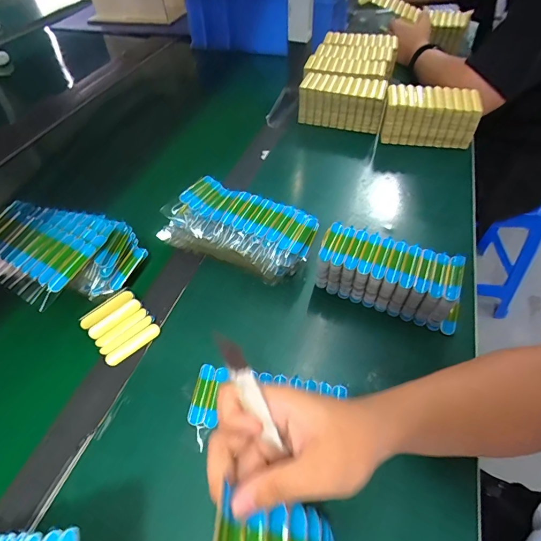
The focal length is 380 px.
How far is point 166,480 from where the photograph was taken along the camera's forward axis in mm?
340

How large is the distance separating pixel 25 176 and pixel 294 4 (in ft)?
4.040

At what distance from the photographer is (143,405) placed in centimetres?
37.8

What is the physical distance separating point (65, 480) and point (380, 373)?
314mm

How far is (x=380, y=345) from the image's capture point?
435 mm

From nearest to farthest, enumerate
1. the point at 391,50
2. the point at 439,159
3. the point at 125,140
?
1. the point at 439,159
2. the point at 391,50
3. the point at 125,140

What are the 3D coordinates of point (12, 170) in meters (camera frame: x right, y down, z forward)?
(-0.967, -0.374, 1.415)

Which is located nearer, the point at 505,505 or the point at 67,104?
the point at 505,505

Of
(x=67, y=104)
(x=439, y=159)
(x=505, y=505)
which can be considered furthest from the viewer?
(x=67, y=104)

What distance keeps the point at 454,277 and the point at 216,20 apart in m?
0.892

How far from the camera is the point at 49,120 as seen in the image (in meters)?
1.333

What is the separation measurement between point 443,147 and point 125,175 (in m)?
1.265

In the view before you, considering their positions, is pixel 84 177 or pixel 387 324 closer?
pixel 387 324

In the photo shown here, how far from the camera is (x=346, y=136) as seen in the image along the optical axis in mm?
738

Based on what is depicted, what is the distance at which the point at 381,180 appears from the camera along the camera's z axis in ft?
2.099

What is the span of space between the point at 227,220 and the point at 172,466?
0.267 meters

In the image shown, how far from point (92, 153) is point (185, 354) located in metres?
1.335

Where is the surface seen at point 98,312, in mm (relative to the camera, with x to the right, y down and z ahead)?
(-195, 47, 428)

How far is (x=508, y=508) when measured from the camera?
15.94 inches

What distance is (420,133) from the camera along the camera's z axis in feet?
2.241

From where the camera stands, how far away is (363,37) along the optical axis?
806 millimetres

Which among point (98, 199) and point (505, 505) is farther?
point (98, 199)

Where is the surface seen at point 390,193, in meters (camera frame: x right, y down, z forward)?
(0.196, -0.125, 0.617)
